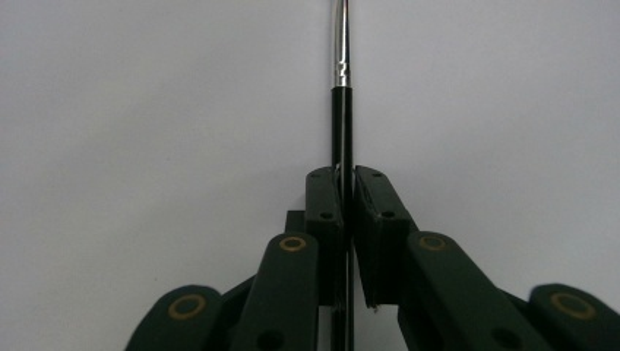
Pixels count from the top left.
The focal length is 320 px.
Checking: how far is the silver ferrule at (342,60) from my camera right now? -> Around 12.0 cm.
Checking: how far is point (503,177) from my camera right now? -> Around 11.5 cm.
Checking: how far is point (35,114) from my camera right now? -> Around 11.4 cm.
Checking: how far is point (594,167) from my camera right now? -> Around 11.6 cm.
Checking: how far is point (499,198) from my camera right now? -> Around 11.4 cm.
